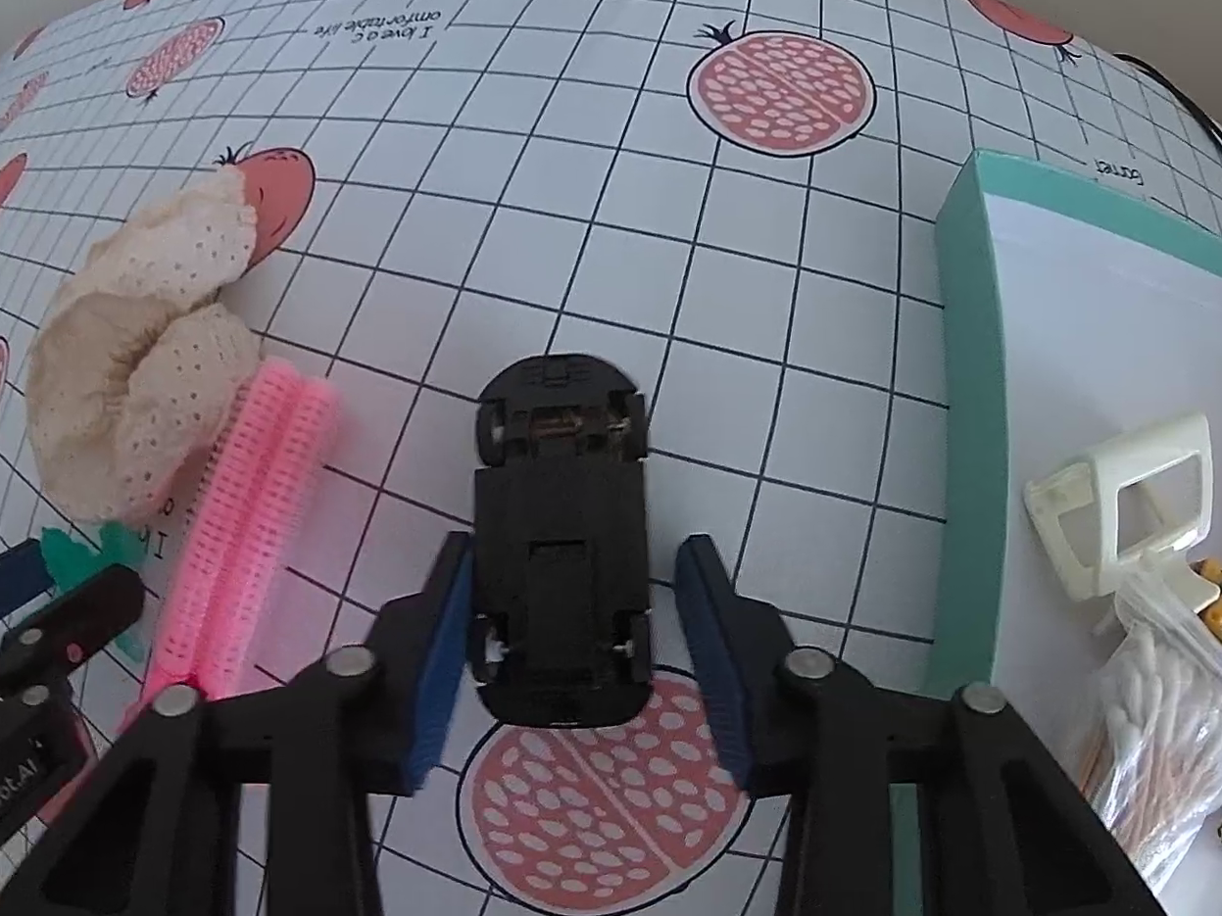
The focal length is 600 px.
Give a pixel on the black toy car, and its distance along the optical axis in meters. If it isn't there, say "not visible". (562, 543), 0.11 m
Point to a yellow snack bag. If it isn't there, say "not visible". not visible
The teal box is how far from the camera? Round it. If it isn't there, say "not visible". about 0.12 m
